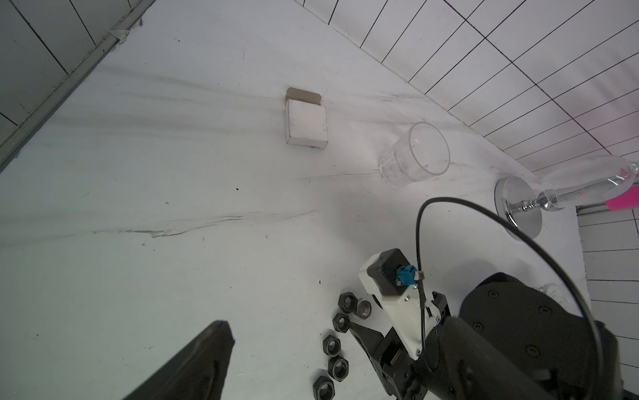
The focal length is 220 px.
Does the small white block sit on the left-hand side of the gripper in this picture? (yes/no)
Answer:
Yes
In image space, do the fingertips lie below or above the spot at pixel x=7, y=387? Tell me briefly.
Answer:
The fingertips appear above the spot at pixel x=7, y=387 in the image.
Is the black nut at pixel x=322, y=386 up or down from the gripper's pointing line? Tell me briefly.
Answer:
Shift down.
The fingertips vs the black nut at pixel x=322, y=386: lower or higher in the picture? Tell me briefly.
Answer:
The fingertips are higher in the picture.
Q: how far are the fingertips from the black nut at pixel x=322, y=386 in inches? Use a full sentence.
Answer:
Right now, the black nut at pixel x=322, y=386 is 9.8 inches from the gripper tips.
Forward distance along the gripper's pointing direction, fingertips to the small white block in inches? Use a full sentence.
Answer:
The fingertips would draw even with the small white block after a forward move of 11.9 inches.
